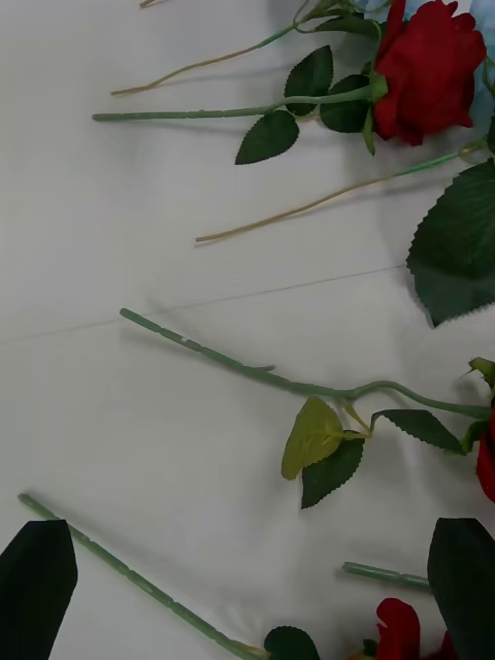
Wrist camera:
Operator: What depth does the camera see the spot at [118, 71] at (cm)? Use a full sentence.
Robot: The distance between the lens and the spot at [118, 71] is 38.5cm.
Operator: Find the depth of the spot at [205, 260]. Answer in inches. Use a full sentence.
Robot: The depth of the spot at [205, 260] is 12.1in.
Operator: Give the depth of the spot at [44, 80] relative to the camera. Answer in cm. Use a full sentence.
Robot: Seen from the camera, the spot at [44, 80] lies at a depth of 39.9cm.
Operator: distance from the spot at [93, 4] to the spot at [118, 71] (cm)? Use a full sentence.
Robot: The segment joining the spot at [93, 4] and the spot at [118, 71] has a length of 10.8cm.
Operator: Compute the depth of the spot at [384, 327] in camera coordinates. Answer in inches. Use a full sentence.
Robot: The spot at [384, 327] is at a depth of 10.6in.
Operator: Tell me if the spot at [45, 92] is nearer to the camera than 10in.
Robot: No.
